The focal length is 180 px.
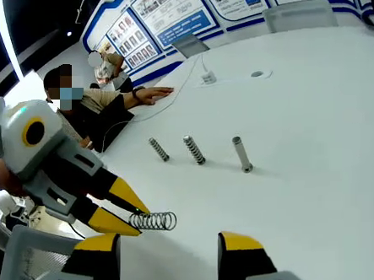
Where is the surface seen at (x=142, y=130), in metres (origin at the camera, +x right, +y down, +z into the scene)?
(-0.147, -0.033, 0.575)

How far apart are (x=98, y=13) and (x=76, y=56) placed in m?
1.60

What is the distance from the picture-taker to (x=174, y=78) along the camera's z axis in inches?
35.74

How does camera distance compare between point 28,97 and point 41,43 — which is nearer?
point 41,43

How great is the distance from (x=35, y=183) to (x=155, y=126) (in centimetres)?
43.0

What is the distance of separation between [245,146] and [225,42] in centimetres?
229.2

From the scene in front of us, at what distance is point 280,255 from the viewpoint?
0.14 metres

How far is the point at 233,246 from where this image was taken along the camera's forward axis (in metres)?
0.08

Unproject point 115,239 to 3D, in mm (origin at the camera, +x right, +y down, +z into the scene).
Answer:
(-41, 59, 87)

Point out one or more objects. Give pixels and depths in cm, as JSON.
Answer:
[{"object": "bare pin", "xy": [241, 154], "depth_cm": 22.9}]

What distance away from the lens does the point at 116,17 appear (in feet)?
8.36

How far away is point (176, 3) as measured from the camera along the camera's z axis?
1.92m

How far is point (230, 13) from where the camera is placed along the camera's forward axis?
172.0cm

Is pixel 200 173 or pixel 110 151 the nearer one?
pixel 200 173

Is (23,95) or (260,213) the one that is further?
(23,95)

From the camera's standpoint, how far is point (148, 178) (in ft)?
1.15

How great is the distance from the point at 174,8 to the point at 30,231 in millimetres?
2728

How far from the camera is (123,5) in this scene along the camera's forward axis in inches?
89.27
